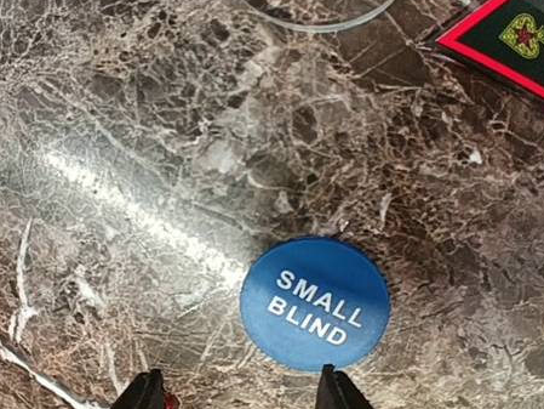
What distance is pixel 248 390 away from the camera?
148 mm

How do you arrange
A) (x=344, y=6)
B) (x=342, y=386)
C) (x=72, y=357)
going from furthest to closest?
(x=72, y=357) → (x=344, y=6) → (x=342, y=386)

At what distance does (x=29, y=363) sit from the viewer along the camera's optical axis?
0.175 m

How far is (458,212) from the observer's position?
0.384 feet

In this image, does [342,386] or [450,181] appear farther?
[450,181]

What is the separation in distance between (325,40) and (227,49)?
3.0cm

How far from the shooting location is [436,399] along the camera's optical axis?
13.3cm

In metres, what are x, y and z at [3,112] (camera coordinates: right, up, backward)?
(-0.111, 0.037, -0.144)

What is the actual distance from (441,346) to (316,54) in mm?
102

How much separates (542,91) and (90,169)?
0.148m

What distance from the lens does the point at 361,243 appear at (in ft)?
0.412

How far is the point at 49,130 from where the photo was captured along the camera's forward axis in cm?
14.1

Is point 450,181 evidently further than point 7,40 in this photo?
No

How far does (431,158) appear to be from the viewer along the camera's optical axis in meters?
0.115

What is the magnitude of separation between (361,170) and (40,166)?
0.120 m

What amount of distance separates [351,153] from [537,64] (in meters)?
0.060

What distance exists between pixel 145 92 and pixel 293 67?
4.9 centimetres

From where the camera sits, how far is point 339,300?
0.127m

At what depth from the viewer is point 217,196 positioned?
13.2 cm

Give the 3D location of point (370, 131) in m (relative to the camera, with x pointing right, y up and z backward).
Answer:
(0.029, 0.021, -0.117)

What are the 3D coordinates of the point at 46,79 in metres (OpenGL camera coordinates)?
(-0.085, 0.047, -0.136)

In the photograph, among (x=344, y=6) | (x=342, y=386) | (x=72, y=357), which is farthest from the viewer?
(x=72, y=357)

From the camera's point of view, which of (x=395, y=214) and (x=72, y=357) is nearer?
(x=395, y=214)
